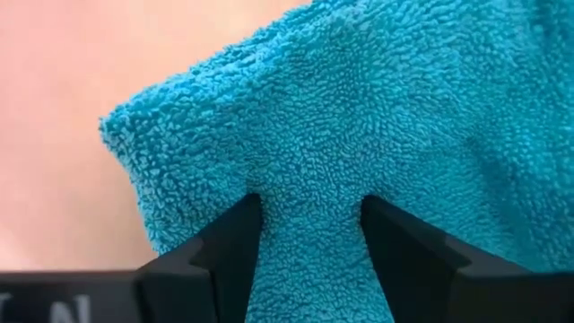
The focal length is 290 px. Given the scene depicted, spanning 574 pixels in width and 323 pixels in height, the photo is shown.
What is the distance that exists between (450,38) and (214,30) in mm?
81

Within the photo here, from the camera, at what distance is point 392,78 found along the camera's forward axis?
3.94 inches

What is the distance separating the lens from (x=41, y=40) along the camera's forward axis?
92 millimetres

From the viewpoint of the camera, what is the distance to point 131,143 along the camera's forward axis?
0.089 metres

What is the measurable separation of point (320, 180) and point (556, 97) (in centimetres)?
9.3

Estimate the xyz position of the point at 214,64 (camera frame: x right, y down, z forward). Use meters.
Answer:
(-0.023, -0.031, 0.093)

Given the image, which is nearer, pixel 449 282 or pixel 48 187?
pixel 449 282

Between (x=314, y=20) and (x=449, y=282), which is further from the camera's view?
(x=314, y=20)

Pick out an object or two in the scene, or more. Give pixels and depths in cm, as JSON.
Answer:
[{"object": "teal towel", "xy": [308, 242], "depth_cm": 10.9}]

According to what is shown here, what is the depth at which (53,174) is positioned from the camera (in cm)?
9.7

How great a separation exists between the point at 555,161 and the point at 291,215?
10.0cm

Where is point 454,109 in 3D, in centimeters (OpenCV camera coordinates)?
(6.1, -1.9, 10.6)

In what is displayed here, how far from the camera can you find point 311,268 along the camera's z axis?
110 mm

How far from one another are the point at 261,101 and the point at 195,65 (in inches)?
0.92

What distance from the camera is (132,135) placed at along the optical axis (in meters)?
0.088

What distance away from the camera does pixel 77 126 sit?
9.6 centimetres

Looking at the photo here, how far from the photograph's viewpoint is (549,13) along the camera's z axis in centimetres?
10.2
